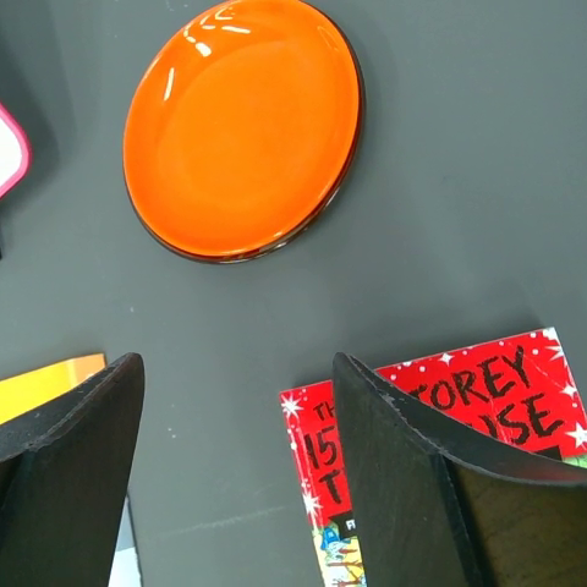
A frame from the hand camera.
gripper advance needed to reach the orange plate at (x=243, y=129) (mm): 176
the orange plate lateral position vs fingertips (mm): 1 right
